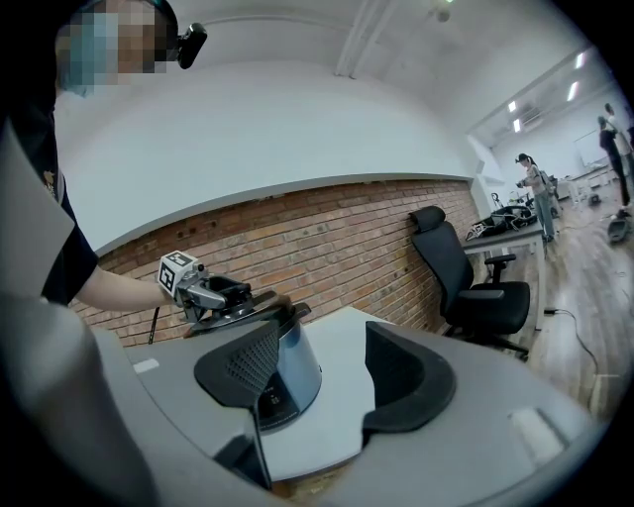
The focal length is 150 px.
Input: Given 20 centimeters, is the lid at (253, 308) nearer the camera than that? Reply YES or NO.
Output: NO
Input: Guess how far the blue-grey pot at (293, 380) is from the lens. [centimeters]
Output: approx. 20.2 centimeters
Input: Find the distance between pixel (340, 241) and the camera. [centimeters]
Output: approx. 83.6 centimeters
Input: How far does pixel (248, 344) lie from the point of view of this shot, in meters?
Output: approx. 0.074 meters
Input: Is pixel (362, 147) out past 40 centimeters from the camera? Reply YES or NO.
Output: YES
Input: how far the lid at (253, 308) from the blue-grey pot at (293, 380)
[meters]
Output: approx. 0.153 meters
